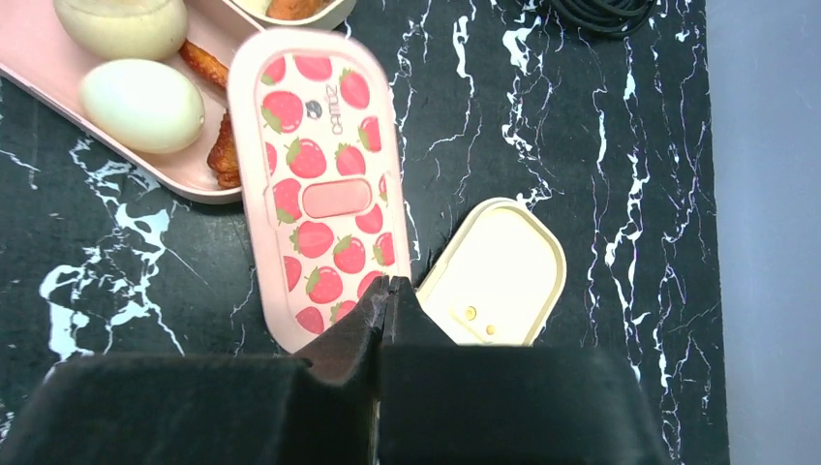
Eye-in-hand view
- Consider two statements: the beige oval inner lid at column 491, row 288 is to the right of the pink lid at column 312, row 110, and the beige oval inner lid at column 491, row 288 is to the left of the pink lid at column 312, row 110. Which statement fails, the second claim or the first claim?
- the second claim
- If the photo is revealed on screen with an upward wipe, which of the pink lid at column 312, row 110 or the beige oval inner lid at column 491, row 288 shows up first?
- the beige oval inner lid
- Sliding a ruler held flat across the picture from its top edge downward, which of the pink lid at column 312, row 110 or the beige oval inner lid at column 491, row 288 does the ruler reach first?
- the pink lid
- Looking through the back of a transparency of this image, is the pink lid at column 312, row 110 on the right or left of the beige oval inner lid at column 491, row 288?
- right
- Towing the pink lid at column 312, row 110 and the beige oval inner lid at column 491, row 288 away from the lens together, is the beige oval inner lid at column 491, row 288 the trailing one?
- no
